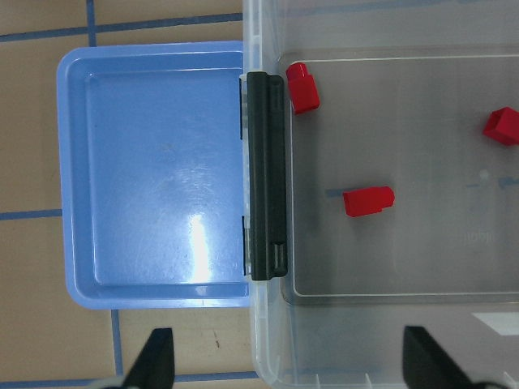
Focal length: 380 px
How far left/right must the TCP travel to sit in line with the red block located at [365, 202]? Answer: 11.4 cm to the right
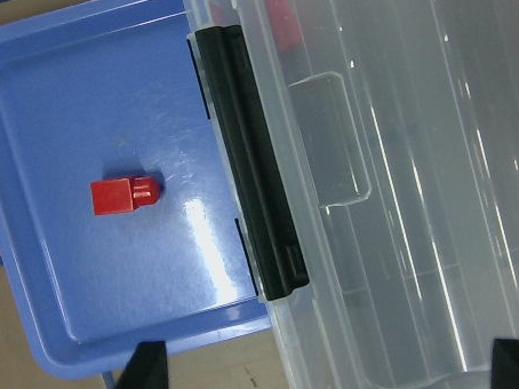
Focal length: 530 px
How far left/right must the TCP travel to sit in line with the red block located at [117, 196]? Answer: 17.3 cm to the left
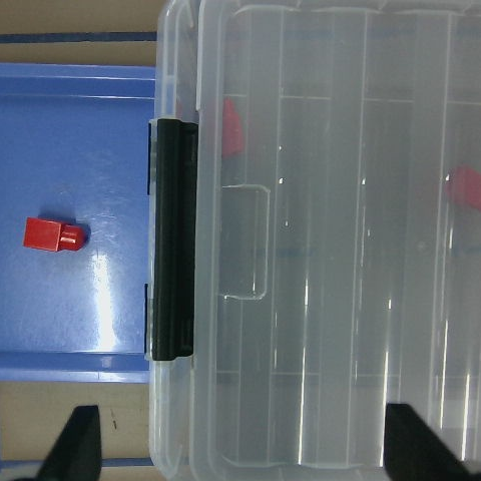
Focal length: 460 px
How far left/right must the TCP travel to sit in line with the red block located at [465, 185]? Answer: 17.9 cm to the right
